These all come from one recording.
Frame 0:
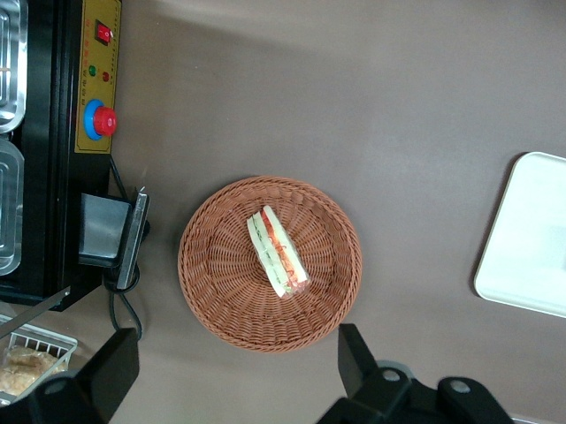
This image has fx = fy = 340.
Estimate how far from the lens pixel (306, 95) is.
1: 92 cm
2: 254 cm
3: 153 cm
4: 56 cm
4

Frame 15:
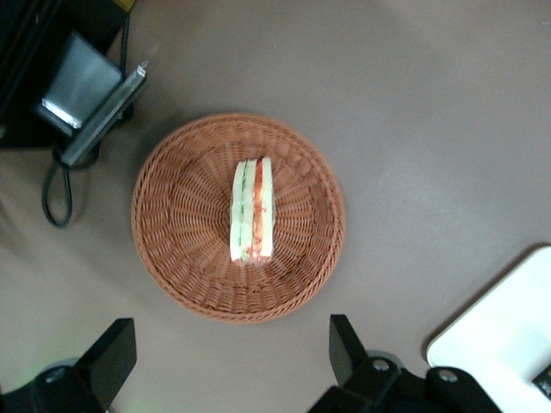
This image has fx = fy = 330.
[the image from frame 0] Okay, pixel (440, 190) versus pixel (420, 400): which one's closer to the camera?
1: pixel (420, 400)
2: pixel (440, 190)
1

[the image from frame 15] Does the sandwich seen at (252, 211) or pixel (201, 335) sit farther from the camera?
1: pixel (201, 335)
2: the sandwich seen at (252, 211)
1

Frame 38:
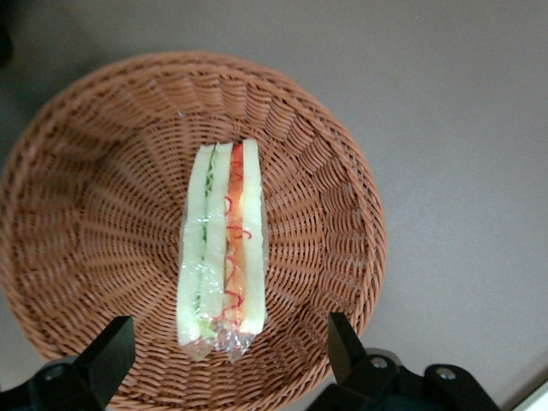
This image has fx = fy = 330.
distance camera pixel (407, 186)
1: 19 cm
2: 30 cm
2

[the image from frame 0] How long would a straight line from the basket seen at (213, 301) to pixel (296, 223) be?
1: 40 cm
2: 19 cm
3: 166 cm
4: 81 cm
2

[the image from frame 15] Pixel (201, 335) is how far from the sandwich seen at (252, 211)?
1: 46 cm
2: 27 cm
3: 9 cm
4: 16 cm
2

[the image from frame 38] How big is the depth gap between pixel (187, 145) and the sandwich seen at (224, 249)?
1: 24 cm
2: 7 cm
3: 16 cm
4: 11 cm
2

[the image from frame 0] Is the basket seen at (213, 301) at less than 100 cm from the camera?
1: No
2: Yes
2

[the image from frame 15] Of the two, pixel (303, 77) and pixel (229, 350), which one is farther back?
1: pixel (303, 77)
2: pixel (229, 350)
2

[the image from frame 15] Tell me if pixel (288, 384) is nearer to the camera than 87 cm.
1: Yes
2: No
1

